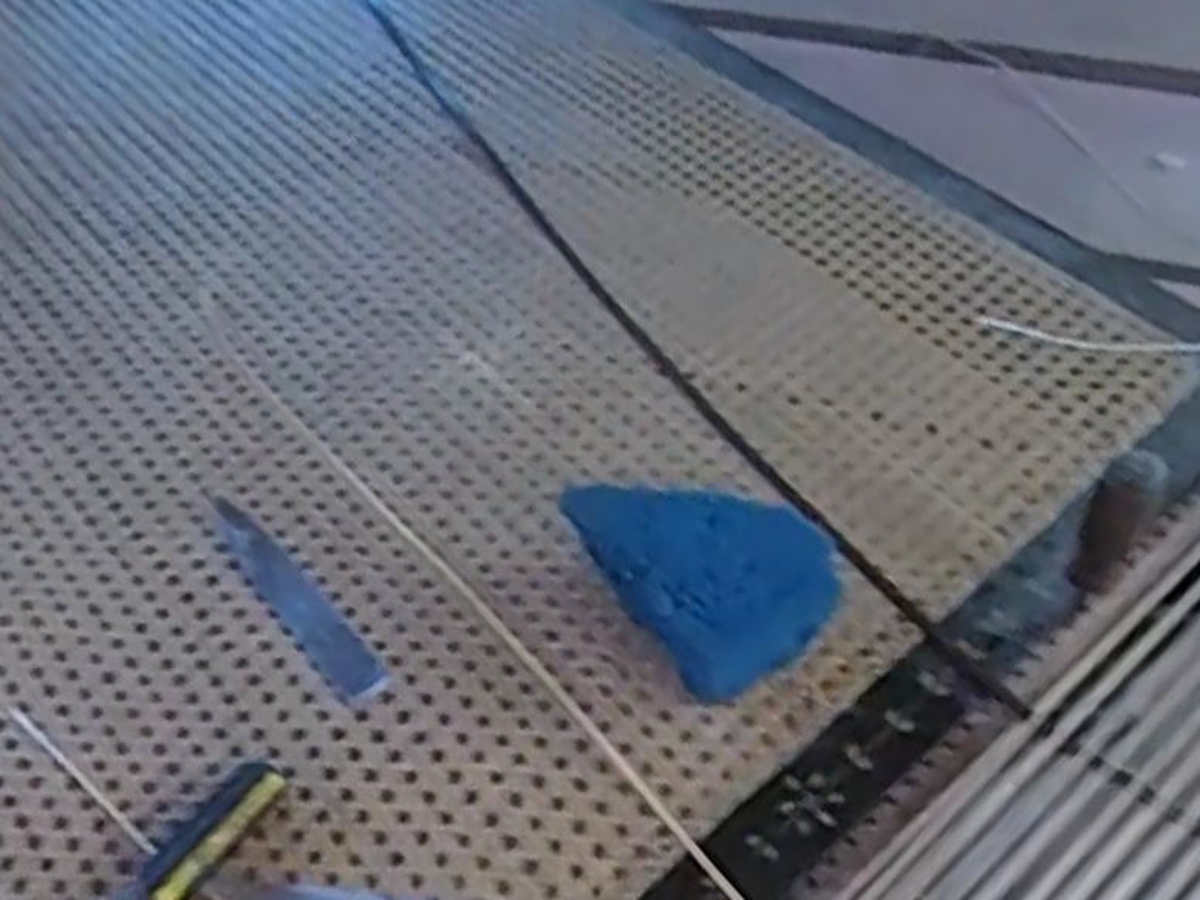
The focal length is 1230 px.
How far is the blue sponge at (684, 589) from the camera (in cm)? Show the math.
Edges: (575, 485), (738, 696)
Physical span: about 12.3 cm
Span in the image = sqrt((738 - 575)^2 + (696 - 485)^2) = 267 px
Depth = focal length * physical span / span in the image = 1230 * 12.3 / 267 = 56.7 cm
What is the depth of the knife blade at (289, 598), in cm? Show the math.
Edges: (211, 500), (373, 693)
Physical span: about 12.4 cm
Span in the image = sqrt((373 - 211)^2 + (693 - 500)^2) = 252 px
Depth = focal length * physical span / span in the image = 1230 * 12.4 / 252 = 60.5 cm
